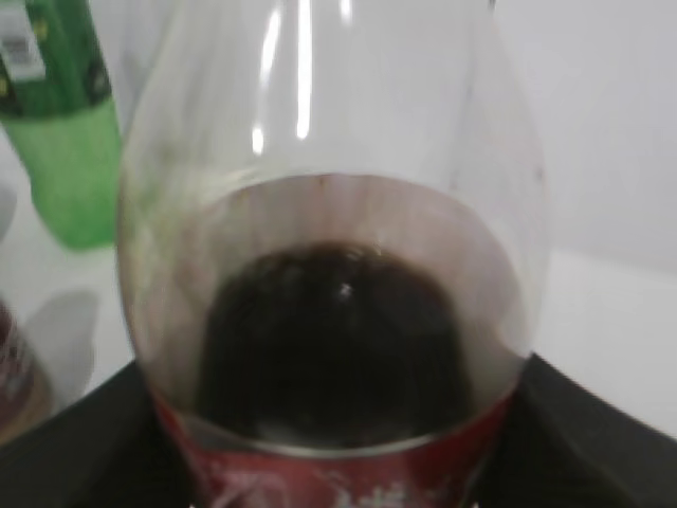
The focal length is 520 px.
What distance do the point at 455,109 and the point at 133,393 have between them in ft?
0.96

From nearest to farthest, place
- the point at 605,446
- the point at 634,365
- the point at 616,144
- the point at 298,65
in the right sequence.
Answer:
the point at 605,446
the point at 634,365
the point at 616,144
the point at 298,65

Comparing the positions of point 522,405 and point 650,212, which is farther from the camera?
point 650,212

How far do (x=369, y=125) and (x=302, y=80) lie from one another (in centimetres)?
5.5

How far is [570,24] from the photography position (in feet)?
0.87

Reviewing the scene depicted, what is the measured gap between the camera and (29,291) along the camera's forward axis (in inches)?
10.88

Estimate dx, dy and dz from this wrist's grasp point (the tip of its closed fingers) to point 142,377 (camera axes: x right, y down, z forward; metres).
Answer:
(-0.032, -0.001, -0.033)

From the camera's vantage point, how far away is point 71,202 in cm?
30.2

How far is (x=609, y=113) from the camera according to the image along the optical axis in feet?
0.93

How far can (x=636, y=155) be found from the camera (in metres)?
0.29

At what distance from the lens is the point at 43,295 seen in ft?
0.90

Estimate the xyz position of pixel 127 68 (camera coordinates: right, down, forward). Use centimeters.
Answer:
(-15.5, -12.1, 38.1)

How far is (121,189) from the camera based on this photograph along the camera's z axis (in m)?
0.32

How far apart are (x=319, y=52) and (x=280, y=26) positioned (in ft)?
0.10

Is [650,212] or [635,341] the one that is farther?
[650,212]

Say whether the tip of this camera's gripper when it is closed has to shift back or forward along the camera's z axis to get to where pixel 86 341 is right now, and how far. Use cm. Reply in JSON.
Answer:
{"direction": "forward", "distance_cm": 12.9}

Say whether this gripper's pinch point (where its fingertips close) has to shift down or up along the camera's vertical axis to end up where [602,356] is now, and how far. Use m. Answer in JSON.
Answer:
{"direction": "down", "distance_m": 0.031}

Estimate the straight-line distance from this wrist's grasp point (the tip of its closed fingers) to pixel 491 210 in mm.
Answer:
234

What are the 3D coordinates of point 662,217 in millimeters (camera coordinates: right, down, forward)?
(186, -10, 302)

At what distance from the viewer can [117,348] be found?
0.807 ft

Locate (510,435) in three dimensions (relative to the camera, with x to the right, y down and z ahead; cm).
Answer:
(2.7, 3.2, 8.4)

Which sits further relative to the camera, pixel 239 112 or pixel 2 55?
pixel 239 112

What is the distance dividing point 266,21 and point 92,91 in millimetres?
130

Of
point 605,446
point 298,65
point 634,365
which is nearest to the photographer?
point 605,446

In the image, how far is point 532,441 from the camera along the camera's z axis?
75 millimetres

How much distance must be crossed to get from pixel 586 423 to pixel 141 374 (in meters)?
0.07

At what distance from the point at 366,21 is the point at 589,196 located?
0.17m
